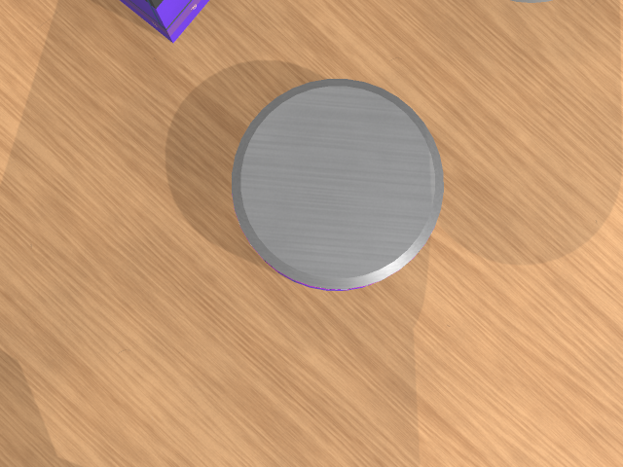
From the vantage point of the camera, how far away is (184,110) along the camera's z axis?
0.404m

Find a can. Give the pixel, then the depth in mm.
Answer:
(337, 184), 366 mm

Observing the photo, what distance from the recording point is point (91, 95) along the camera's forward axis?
0.404 m

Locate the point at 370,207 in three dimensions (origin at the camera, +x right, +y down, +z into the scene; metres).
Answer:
(0.023, -0.010, 0.365)

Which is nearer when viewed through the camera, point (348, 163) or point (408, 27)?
point (348, 163)

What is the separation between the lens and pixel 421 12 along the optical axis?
0.408 meters

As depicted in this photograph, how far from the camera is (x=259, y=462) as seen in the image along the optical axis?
39.1 cm

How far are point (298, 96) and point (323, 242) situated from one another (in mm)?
59

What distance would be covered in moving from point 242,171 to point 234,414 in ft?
0.344

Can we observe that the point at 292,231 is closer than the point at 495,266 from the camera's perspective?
Yes

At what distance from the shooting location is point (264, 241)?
1.193 ft

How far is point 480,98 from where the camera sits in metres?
0.404

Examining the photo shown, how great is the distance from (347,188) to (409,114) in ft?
0.128

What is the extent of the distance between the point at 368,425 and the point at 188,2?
19.3 centimetres

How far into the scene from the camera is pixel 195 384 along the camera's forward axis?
1.291 ft

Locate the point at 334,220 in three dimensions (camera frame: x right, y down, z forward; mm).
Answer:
(9, -5, 364)

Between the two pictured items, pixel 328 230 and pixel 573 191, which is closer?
pixel 328 230

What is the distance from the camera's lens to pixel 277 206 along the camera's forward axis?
1.197ft
